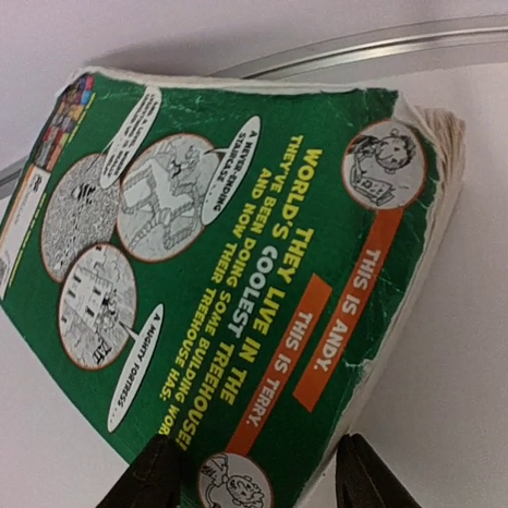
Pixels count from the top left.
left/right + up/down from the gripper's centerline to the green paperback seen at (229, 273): Approximately 1.1 centimeters left and 4.3 centimeters up.
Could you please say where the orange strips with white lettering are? On the book's green cover
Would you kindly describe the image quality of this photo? Slightly soft and grainy, but mostly readable
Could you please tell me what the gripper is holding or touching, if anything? A green paperback book
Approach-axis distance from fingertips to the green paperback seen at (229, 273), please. 2.3 centimeters forward.
